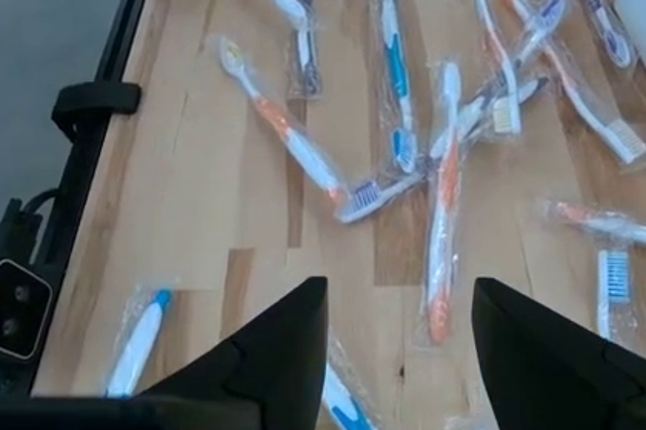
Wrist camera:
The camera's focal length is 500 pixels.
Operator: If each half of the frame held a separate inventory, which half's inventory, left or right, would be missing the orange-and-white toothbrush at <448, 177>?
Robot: Left
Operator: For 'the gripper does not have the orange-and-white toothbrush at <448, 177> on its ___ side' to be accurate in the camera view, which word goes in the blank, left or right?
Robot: Left
